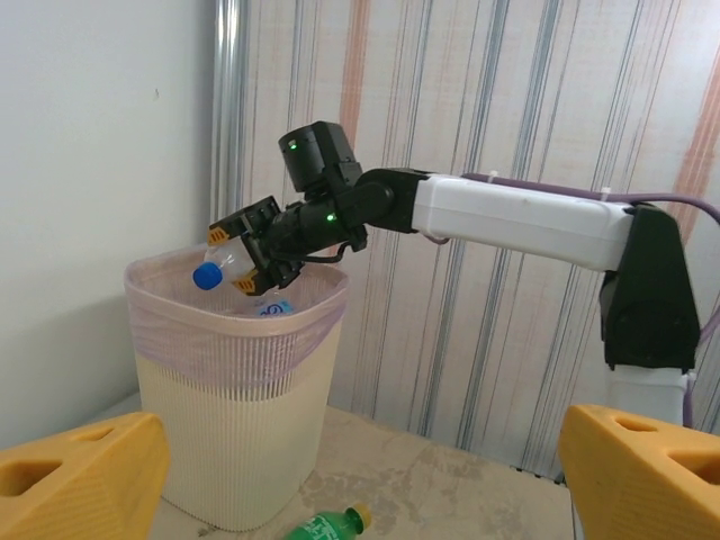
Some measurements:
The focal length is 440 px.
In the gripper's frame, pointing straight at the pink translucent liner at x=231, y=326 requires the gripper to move down.
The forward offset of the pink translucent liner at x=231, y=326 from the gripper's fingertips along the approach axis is 301 mm.
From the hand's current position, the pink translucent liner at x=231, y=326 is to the left.
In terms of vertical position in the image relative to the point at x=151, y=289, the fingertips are further down.
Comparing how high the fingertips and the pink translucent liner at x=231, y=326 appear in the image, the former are lower.
